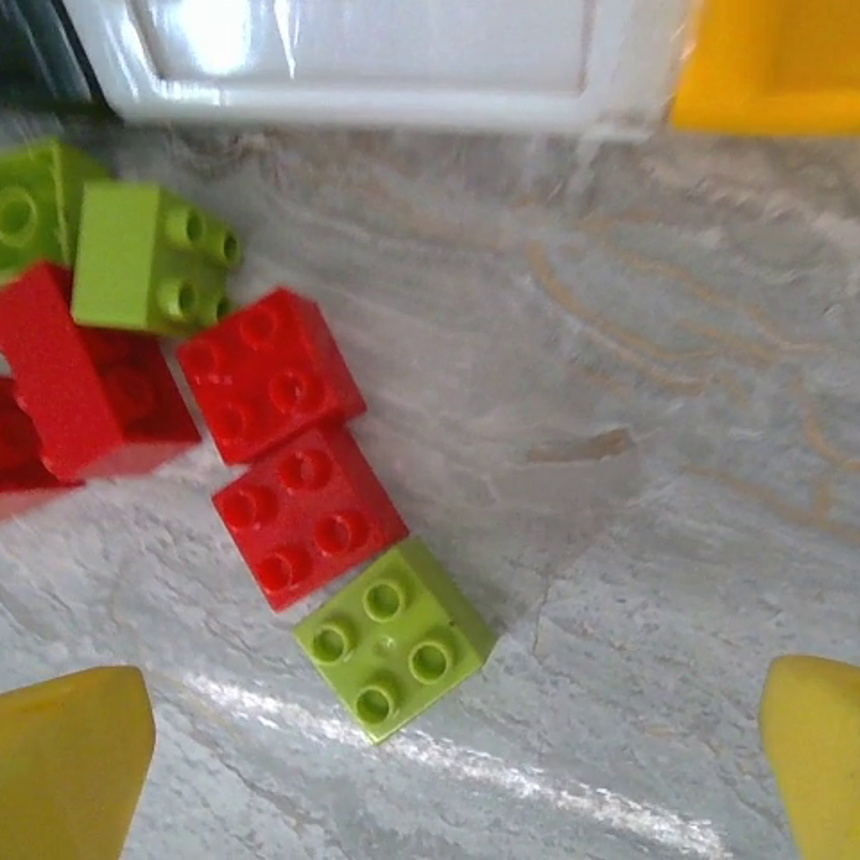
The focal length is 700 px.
One person says the red lego at (97, 389) is left of the green brick at (396, 640) in the camera view; another says right. Which word did the correct person use: right or left?
Answer:
Left.
Trimming the image upward from its lower edge, which of the red lego at (97, 389) or the green brick at (396, 640) is the last to be trimmed off?
Answer:
The red lego.
In a photo editor, should I drag the red lego at (97, 389) left or right to bring it horizontally closer to the green brick at (396, 640)?
Answer:
Right.
With pixel rows counted downward from the top edge, which has the larger row number, the green brick at (396, 640) or the red lego at (97, 389)?
Answer:
The green brick.
